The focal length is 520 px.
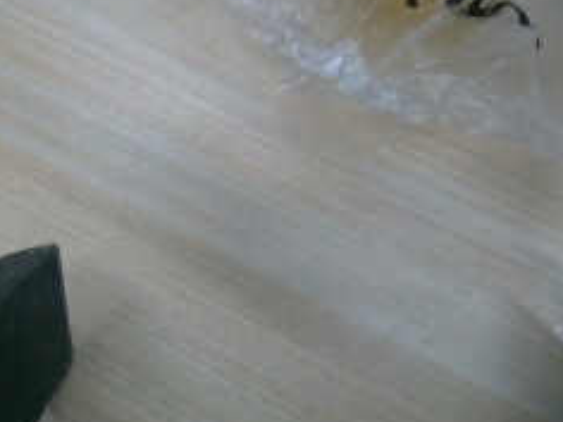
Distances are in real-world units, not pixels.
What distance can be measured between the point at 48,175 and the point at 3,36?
0.156 feet

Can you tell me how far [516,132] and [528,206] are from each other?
0.020 metres

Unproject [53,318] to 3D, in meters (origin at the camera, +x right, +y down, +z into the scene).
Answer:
(-0.034, 0.016, 0.076)

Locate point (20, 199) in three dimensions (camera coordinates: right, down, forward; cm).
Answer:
(-5.7, -0.3, 11.2)

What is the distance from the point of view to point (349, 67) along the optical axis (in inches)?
5.17

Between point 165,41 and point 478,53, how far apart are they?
79mm

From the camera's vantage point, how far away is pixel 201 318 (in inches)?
3.92

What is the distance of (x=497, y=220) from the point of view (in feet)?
0.365

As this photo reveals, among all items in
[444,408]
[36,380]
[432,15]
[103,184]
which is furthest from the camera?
[432,15]

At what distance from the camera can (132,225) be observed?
109 mm

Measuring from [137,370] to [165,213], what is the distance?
33 mm

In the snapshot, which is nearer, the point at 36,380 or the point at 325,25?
the point at 36,380

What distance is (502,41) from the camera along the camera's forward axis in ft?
0.437

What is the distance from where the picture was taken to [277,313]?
0.100 m

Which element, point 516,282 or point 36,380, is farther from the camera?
point 516,282

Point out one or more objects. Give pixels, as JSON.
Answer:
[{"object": "crumpled clear plastic bag", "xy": [483, 25]}]

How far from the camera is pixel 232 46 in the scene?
0.440ft

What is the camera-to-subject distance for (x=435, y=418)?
92mm
